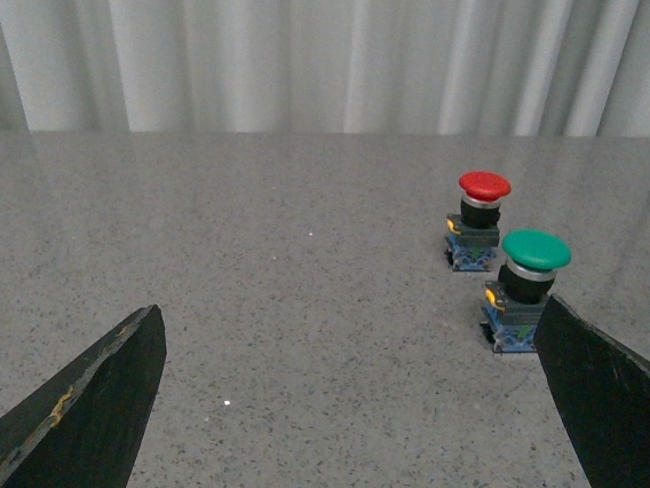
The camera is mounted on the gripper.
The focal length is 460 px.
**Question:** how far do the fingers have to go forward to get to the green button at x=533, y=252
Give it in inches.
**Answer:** The along-axis distance from the fingertips to the green button at x=533, y=252 works out to 5.7in.

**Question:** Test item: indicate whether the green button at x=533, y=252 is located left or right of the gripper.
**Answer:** To grasp the green button at x=533, y=252, the jaws have to slide right.

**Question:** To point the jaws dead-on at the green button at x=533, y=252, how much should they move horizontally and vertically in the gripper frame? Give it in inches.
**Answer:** The in-plane displacement from the gripper axis to the green button at x=533, y=252 amounts to 5.1in right and 3.2in down.

